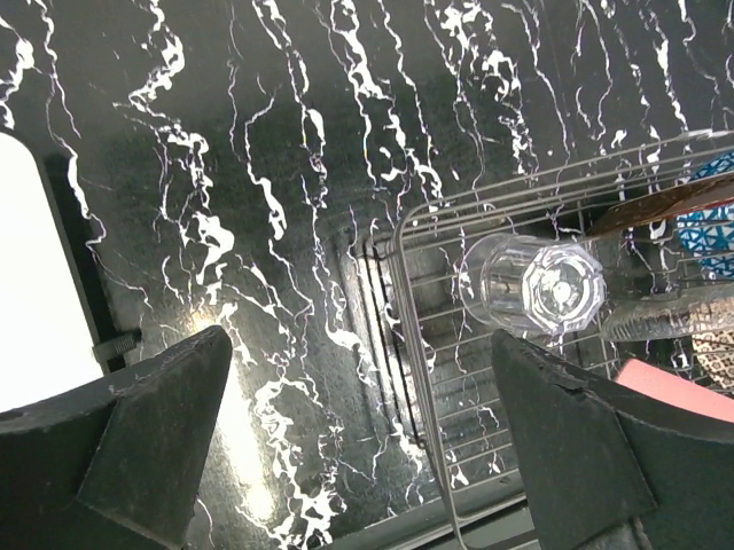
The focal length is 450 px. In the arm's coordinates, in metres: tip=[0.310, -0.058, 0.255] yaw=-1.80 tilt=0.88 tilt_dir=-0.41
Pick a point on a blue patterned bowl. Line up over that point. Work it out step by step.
Blue patterned bowl: pixel (702, 240)
Going straight down, the gripper lands at: (304, 299)
Offset right in the image ≈ 0.384 m
Offset up in the image ≈ 0.060 m
Image right, in the arm's axes = (cos(yaw), sin(yaw)) = (cos(-1.80), sin(-1.80)) = (-0.227, -0.974)
Image up, in the arm's axes = (-sin(yaw), cos(yaw)) = (0.974, -0.227)
Move = offset right * image right + offset up * image up = 0.384 * (-0.227, -0.974) + 0.060 * (0.974, -0.227) = (-0.029, -0.388) m
Goal = tip + move = (0.310, -0.058) + (-0.029, -0.388) = (0.281, -0.446) m
Distance to move = sqrt((-0.029)^2 + (-0.388)^2) = 0.389 m
Lined up before moving (within 0.02 m)? 0.389 >= 0.02, so no
